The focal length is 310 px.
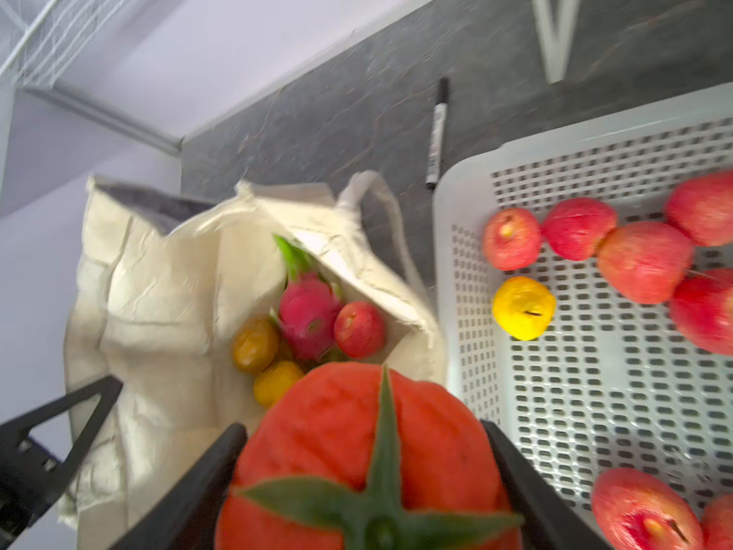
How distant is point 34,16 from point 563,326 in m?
0.585

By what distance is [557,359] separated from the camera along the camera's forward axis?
32.0 centimetres

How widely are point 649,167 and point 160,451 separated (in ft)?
1.556

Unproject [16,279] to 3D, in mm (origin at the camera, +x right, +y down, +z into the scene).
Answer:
(-564, 6, 481)

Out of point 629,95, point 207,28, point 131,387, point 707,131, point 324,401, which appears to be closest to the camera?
point 324,401

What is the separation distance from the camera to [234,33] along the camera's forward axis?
0.483 m

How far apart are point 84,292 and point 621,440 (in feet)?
1.630

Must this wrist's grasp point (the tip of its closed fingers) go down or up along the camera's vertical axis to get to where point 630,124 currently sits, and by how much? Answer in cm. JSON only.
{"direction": "up", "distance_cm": 15.0}

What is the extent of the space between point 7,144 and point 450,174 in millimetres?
552

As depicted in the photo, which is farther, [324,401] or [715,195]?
[715,195]

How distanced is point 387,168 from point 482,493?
1.341ft

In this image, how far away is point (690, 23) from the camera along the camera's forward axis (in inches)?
11.68

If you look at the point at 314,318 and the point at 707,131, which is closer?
the point at 707,131

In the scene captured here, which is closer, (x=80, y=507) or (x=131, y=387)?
(x=80, y=507)

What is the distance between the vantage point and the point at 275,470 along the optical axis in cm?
6.8

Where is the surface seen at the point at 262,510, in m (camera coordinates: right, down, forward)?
(-0.021, 0.044, 0.063)

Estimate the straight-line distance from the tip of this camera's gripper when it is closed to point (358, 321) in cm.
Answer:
24.1

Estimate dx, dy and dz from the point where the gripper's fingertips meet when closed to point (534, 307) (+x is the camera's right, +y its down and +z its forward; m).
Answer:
(0.151, -0.021, 0.180)

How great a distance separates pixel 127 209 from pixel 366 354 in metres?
0.253

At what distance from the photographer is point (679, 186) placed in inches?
10.04

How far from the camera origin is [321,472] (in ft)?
0.218

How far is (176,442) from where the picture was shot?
0.939ft

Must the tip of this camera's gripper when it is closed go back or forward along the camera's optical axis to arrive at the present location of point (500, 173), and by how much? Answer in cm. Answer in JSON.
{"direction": "forward", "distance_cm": 18.0}

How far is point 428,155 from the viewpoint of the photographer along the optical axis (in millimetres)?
407

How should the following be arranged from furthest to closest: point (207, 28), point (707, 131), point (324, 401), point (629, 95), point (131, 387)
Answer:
point (207, 28)
point (629, 95)
point (131, 387)
point (707, 131)
point (324, 401)

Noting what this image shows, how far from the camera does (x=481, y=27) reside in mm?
390

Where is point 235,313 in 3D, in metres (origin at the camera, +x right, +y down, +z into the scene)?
(-0.174, 0.047, 0.405)
